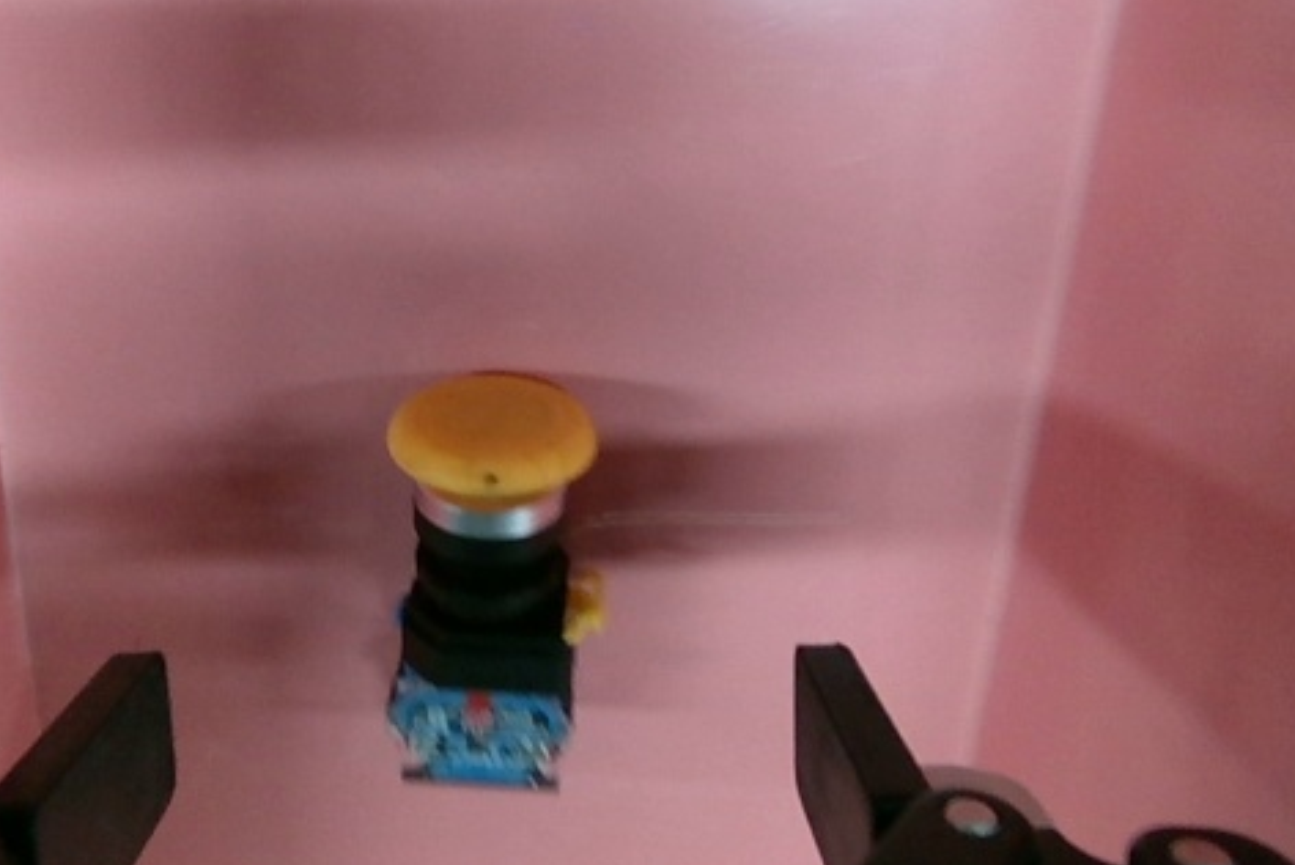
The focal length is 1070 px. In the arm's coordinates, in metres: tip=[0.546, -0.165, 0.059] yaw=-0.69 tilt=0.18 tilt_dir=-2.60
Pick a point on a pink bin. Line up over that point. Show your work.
Pink bin: pixel (857, 50)
Where the gripper would land: (508, 551)
Gap right in the picture ~ 0.064 m
Gap up in the picture ~ 0.090 m
Picture right, in the arm's axes = (cos(yaw), sin(yaw)) = (cos(-0.69), sin(-0.69)) = (0.771, -0.637)
Picture up, in the arm's axes = (-sin(yaw), cos(yaw)) = (0.637, 0.771)
Move = gap right * picture right + gap up * picture up = 0.064 * (0.771, -0.637) + 0.090 * (0.637, 0.771) = (0.107, 0.029) m
Target = tip + move = (0.546, -0.165) + (0.107, 0.029) = (0.653, -0.136) m
Distance to move = sqrt(0.107**2 + 0.029**2) = 0.111 m
Lined up before moving (within 0.02 m)? 0.111 >= 0.02, so no
